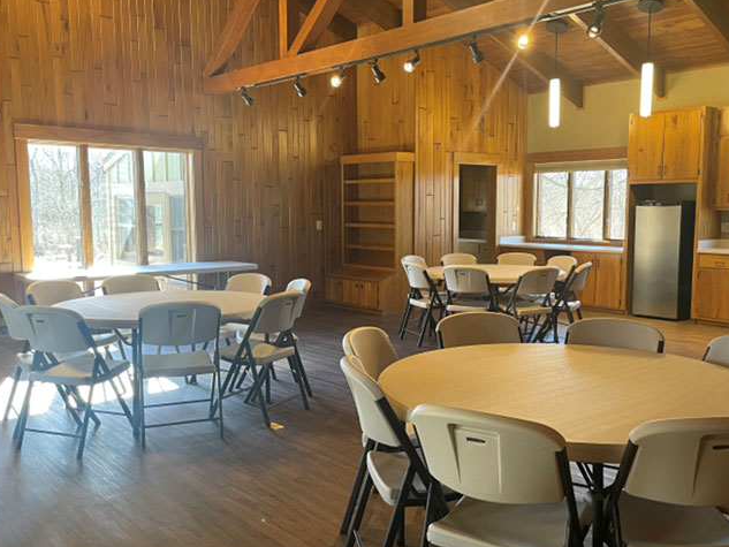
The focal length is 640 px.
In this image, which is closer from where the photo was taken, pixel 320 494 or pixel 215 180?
pixel 320 494

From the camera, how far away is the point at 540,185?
383 inches

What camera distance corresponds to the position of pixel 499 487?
1.80 meters

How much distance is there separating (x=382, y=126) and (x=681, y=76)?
12.6 feet

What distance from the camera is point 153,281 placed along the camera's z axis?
5.53 meters

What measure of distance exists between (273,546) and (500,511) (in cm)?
112

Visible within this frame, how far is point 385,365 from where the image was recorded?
2.87 m

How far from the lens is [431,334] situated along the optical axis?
22.8ft

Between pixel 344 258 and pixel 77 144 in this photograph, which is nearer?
pixel 77 144

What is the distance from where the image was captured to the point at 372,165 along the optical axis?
8879mm

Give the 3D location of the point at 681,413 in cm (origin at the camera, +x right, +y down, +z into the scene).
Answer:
(104, 46, 207)

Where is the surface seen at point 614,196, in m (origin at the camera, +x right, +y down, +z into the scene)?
(3.51, -1.08, 8.89)

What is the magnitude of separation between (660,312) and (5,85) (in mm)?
7796

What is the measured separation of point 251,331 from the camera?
4.07 meters

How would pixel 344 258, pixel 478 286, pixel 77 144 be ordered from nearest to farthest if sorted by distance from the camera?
pixel 478 286 < pixel 77 144 < pixel 344 258

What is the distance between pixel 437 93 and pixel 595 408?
23.0 feet

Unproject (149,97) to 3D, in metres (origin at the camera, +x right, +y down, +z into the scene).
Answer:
(-2.54, -2.08, 7.70)

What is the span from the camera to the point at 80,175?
24.0ft

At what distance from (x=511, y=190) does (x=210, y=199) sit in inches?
173

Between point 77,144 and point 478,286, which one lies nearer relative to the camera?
point 478,286

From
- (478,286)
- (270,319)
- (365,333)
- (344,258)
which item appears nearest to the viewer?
(365,333)

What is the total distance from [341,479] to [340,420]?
91 cm

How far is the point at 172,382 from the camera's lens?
535 cm
